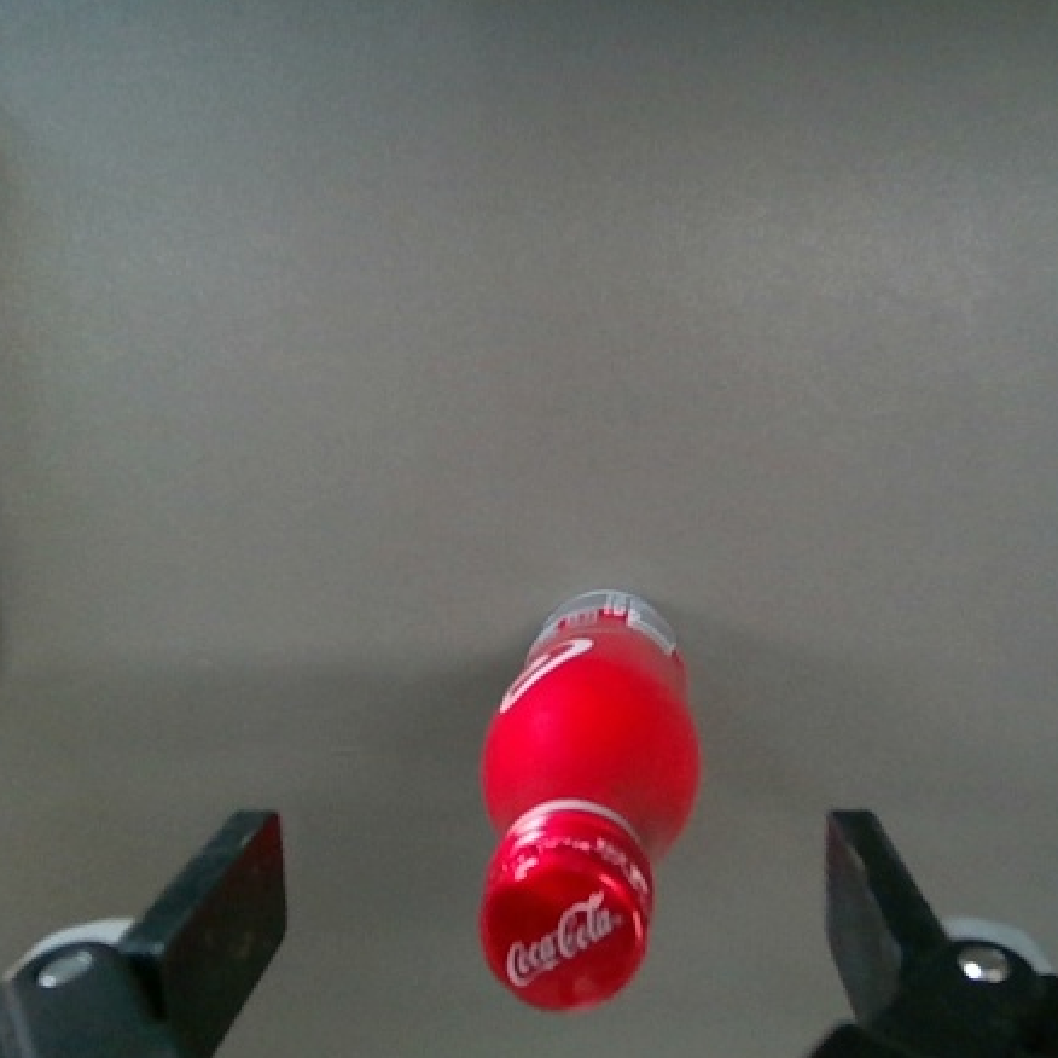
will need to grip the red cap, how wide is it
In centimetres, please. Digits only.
2.5
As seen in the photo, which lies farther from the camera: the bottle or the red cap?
bottle
